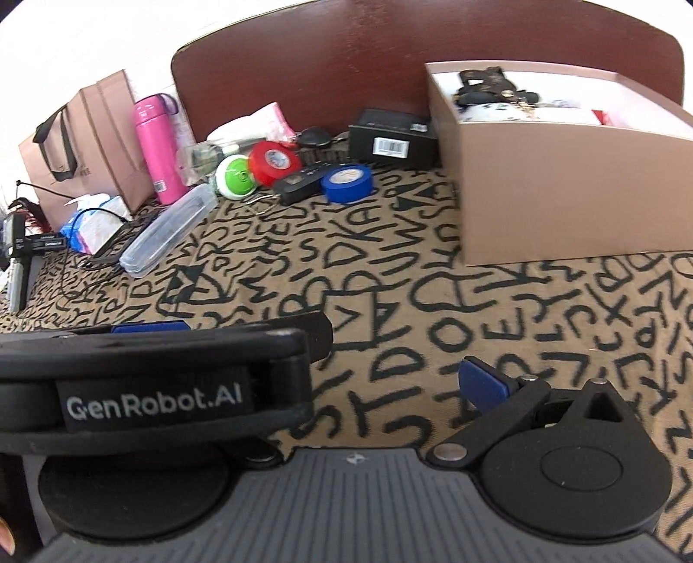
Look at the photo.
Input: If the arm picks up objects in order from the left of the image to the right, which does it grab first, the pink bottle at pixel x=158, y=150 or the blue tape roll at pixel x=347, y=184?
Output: the pink bottle
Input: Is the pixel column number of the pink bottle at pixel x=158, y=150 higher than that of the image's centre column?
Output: no
